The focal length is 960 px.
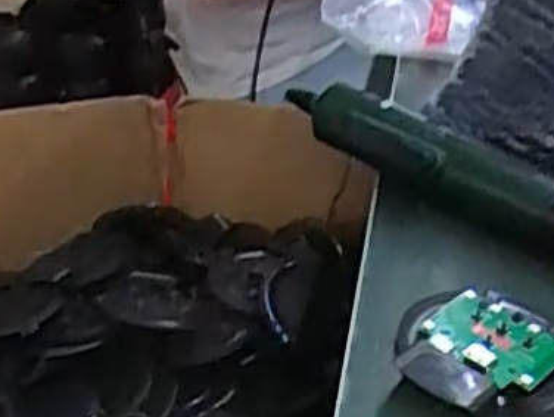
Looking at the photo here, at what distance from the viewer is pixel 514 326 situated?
1.477 ft

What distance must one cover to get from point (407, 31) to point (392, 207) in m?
0.30

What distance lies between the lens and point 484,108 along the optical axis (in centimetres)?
56.9

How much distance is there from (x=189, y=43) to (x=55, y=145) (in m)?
0.31

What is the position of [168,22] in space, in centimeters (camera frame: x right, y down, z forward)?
(-13.5, -23.2, 120.9)

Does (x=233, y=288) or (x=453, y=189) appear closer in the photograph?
(x=453, y=189)

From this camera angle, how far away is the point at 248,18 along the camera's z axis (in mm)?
1142

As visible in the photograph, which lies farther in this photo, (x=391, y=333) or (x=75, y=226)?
(x=75, y=226)

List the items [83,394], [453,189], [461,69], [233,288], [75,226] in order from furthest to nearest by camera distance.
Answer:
1. [75,226]
2. [233,288]
3. [83,394]
4. [461,69]
5. [453,189]

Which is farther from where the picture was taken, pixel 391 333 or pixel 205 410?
pixel 205 410

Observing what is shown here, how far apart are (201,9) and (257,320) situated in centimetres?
45.6

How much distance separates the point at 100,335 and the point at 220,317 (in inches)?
4.01

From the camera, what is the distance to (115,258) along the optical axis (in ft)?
2.80

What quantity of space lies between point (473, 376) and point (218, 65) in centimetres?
82.0

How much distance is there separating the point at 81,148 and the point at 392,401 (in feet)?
1.80

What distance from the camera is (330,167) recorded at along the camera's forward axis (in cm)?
97.1

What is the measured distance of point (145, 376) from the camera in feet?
2.57

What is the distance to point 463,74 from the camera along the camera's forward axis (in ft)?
2.02

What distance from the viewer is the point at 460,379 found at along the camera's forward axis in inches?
16.06

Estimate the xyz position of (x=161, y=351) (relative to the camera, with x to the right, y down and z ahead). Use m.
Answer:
(-0.096, 0.119, 0.800)

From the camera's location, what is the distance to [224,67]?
46.34 inches

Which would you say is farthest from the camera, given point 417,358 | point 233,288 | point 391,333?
point 233,288

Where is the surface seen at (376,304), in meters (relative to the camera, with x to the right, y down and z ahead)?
(0.051, 0.049, 0.486)
